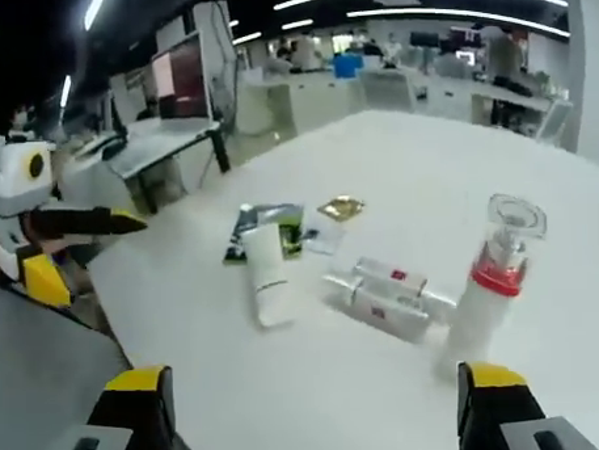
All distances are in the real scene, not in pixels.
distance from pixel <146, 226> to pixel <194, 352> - 152mm.
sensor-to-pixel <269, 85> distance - 3158mm.
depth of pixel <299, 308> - 307mm.
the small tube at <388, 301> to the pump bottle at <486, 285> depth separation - 119mm.
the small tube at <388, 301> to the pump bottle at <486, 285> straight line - 128mm.
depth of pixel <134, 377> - 83mm.
